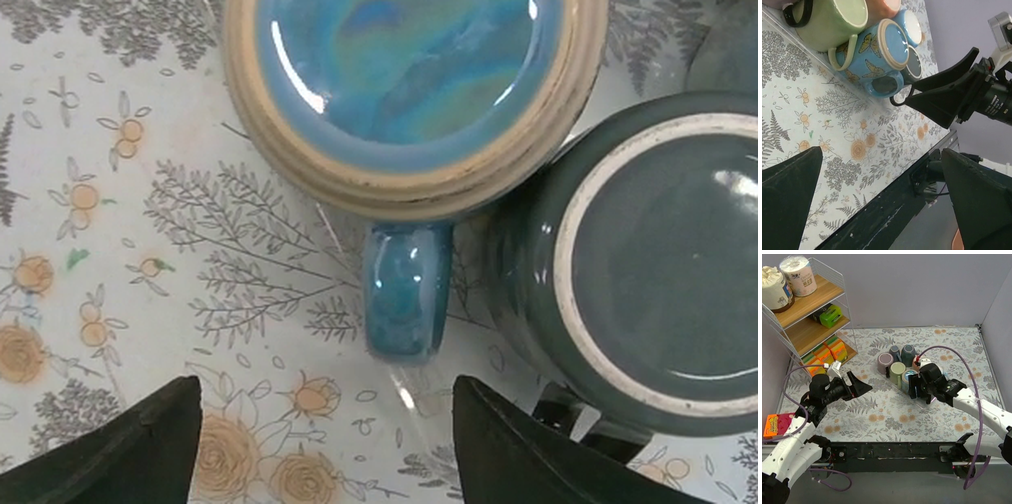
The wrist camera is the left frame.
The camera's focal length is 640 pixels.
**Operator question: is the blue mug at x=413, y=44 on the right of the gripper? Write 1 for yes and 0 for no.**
1

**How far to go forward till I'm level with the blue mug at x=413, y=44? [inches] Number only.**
1.8

